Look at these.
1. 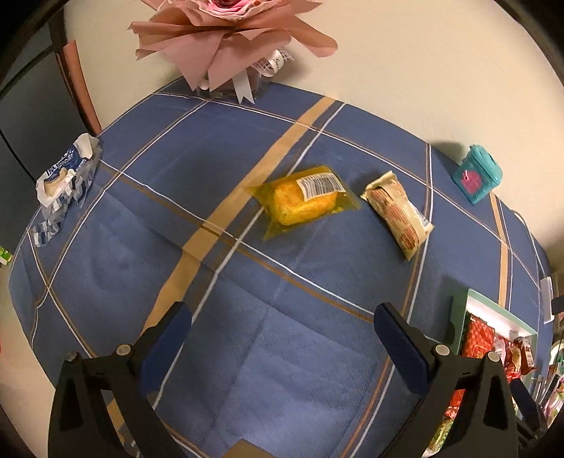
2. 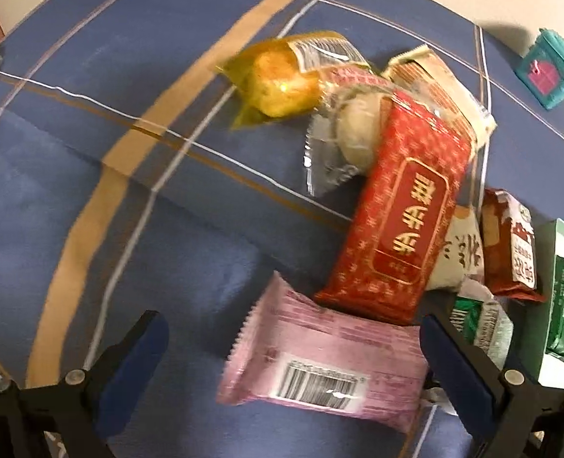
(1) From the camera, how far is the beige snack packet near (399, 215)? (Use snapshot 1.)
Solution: ~0.216 meters
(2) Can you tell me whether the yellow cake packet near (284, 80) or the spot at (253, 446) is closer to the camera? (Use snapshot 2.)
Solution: the spot at (253, 446)
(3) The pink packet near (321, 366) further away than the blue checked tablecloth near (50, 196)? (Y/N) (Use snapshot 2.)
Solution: N
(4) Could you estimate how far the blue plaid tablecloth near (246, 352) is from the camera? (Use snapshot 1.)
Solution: ~0.173 meters
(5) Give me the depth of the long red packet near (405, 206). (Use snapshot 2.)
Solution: ~0.136 meters
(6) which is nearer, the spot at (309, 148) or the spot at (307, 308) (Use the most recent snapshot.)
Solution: the spot at (307, 308)
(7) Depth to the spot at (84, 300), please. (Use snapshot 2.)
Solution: ~0.142 meters
